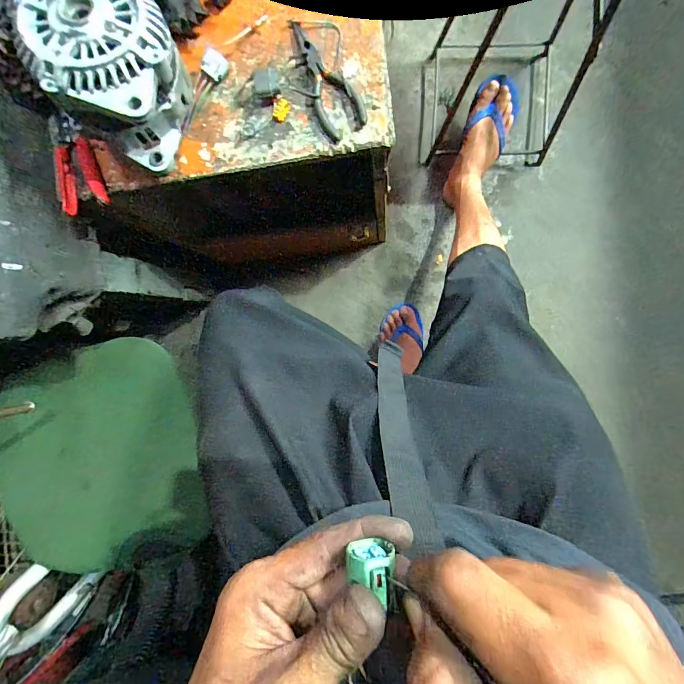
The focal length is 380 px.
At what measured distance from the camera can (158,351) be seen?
0.704 metres

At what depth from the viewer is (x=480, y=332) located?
1.521ft

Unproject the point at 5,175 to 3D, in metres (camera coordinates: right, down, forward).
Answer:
(-0.398, -0.197, 0.452)

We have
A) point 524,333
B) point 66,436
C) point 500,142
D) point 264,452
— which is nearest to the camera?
point 264,452

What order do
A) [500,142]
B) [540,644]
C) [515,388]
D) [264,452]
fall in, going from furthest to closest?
[500,142] > [515,388] > [264,452] > [540,644]

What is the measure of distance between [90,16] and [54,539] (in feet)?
2.691

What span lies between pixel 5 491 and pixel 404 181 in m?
1.056

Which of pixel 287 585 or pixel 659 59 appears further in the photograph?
pixel 659 59

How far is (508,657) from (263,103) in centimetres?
54.2

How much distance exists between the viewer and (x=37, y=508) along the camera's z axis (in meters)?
0.707

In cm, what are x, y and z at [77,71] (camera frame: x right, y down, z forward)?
(-23.9, -24.4, 34.6)

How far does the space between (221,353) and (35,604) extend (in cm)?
71.3

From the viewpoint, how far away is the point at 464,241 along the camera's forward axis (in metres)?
0.693

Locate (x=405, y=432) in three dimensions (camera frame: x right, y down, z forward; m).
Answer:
(0.059, 0.084, 0.356)

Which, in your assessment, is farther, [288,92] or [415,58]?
[415,58]

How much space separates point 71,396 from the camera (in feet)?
2.278

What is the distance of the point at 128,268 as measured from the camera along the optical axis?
64.6 cm

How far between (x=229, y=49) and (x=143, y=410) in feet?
1.974

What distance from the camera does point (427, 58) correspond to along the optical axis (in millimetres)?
929

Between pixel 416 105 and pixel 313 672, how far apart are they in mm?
1061

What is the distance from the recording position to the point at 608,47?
89.4 centimetres

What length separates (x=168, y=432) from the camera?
74.7 cm

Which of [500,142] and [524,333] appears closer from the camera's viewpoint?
[524,333]
